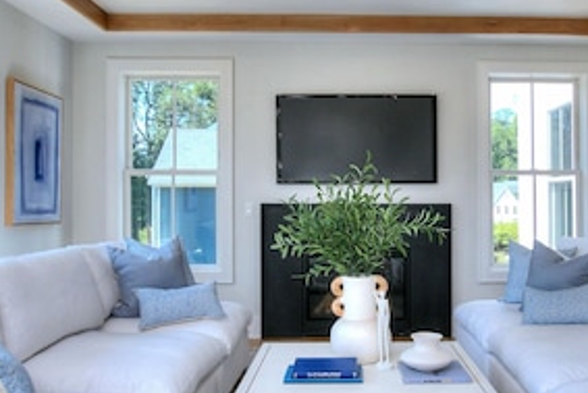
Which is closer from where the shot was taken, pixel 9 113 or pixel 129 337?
pixel 129 337

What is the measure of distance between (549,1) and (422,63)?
120 cm

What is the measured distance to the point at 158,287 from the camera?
3.98 metres

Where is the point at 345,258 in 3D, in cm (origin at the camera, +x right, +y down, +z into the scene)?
(24, 28, 294)

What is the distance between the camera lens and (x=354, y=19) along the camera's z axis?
5.40m

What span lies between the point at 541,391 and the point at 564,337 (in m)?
0.70

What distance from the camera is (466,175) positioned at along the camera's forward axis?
5.61m

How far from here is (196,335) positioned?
3.42 meters

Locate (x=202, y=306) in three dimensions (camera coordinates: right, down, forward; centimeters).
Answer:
(-50, 64, 382)

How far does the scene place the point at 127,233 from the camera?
5.98 meters

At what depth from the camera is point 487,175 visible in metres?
5.58

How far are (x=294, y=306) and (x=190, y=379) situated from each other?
2.89m

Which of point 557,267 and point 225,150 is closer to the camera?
point 557,267

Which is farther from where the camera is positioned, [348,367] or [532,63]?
[532,63]

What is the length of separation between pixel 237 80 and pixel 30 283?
312cm

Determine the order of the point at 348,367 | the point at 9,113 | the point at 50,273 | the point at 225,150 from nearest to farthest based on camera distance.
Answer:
the point at 348,367
the point at 50,273
the point at 9,113
the point at 225,150

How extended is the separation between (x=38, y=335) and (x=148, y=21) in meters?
3.24

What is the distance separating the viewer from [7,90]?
496 cm

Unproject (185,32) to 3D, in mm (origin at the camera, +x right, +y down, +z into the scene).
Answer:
(-808, -1271, 5561)

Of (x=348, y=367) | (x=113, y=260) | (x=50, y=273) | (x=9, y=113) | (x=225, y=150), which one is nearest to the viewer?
(x=348, y=367)

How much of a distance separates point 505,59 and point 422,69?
73 centimetres

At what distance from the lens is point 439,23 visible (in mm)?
5310

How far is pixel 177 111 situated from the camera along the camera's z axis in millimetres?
6030
